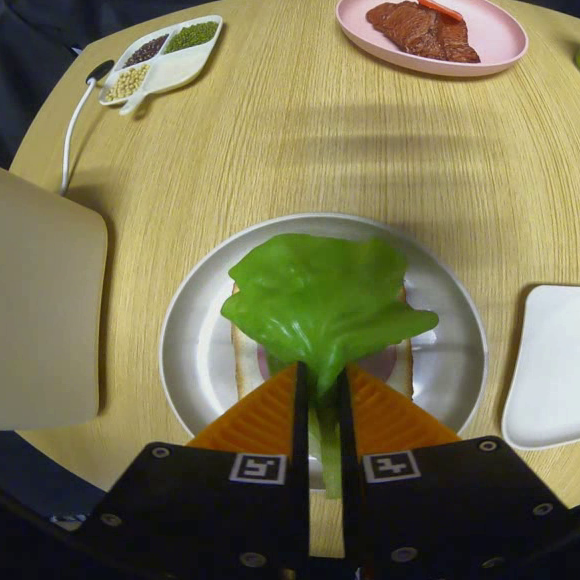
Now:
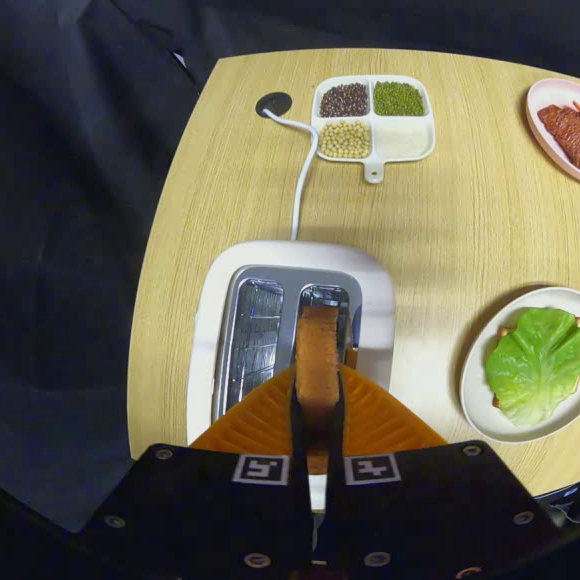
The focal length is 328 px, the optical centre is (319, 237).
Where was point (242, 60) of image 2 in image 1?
[102, 41]
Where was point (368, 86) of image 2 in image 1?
[171, 33]
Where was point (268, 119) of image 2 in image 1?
[90, 85]
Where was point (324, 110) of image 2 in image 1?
[126, 64]
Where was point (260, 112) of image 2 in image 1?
[88, 80]
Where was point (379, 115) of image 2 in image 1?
[164, 54]
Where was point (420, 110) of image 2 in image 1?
[206, 39]
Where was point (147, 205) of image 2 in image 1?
hidden
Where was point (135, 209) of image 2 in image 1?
hidden
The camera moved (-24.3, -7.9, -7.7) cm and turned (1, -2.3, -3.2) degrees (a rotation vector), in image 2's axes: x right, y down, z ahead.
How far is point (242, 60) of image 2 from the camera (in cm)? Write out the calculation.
Same point in image 1: (102, 41)
Lens distortion: too large to triangulate
Depth ≈ 52.4 cm
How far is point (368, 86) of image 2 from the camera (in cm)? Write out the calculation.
Same point in image 1: (171, 33)
Lens distortion: too large to triangulate
Depth ≈ 42.6 cm
